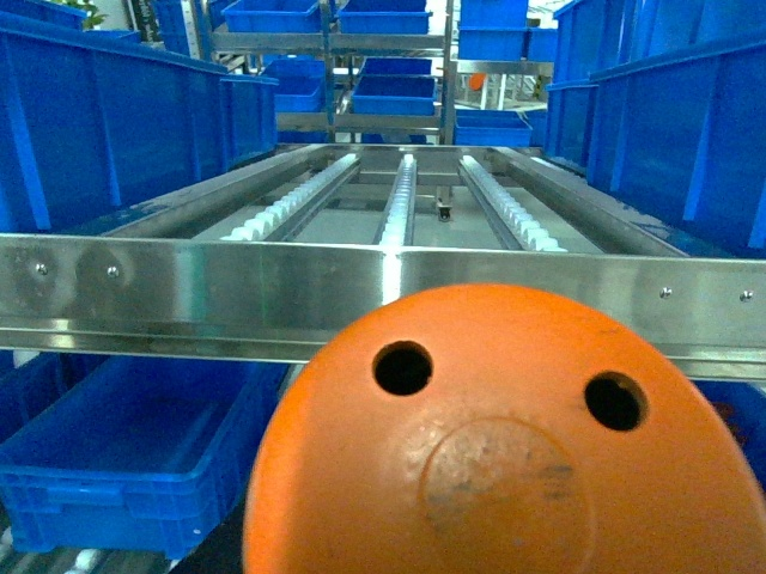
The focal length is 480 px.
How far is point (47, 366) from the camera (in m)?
1.003
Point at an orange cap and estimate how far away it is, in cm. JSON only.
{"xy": [503, 455], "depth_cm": 6.4}
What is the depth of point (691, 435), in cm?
6.6
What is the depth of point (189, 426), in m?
1.061
